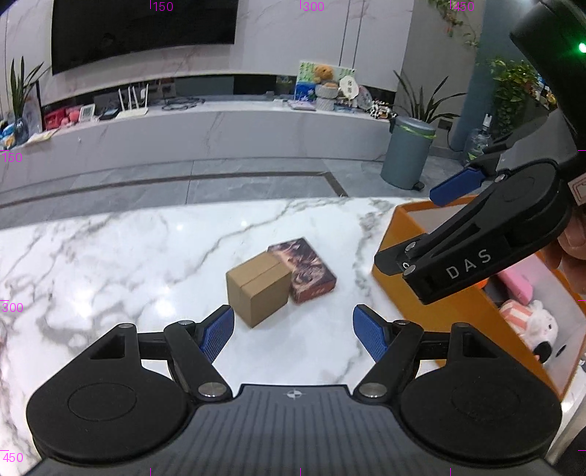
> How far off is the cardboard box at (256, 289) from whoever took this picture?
270 millimetres.
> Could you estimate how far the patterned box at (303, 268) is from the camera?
346 millimetres.
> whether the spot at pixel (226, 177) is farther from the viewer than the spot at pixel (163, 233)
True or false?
True.
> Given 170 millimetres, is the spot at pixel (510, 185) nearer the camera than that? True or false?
True.
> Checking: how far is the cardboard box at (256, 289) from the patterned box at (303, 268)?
92 millimetres.
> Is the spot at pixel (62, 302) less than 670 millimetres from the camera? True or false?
True.
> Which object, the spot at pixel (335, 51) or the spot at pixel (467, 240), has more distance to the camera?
The spot at pixel (335, 51).
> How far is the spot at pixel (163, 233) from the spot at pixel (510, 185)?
431 millimetres.
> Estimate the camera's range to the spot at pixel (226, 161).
1523 millimetres.
